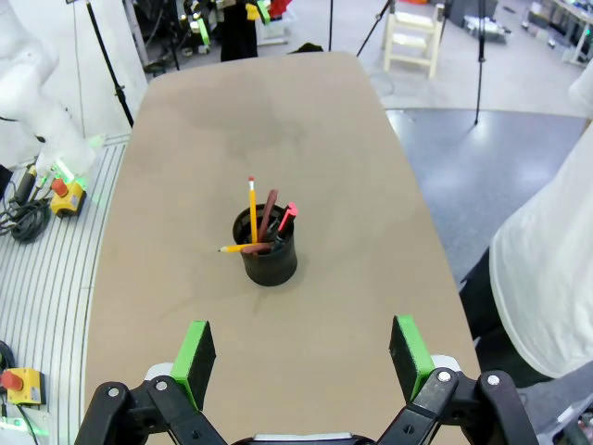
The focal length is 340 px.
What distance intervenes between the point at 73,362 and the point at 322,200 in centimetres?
61.5

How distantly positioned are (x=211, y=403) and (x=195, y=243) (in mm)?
263

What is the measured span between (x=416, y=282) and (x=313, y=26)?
332.6 centimetres

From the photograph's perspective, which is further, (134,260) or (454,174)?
(454,174)

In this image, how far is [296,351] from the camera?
448mm

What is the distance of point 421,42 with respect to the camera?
2.54 metres

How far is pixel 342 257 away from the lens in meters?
0.53

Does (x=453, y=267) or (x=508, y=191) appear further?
(x=508, y=191)

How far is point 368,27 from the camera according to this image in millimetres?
3012

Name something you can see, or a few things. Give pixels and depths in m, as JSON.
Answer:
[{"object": "brownish-pink pen", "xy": [268, 214], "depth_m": 0.452}, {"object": "pencil", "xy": [252, 206], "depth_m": 0.453}, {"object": "holder", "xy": [268, 258], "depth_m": 0.435}, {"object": "red button box", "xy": [62, 192], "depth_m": 0.717}]

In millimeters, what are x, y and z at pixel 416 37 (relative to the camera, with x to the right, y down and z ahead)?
(1112, -1807, 2628)

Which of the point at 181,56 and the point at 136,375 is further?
the point at 181,56

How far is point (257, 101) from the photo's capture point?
757 millimetres

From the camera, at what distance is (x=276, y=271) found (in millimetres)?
469

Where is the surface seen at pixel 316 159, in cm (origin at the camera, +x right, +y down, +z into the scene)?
(3.8, -14.0, 64.3)

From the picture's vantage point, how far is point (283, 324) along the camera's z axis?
0.47 metres

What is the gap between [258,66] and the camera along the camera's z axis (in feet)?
2.79

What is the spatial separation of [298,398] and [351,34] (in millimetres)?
3341
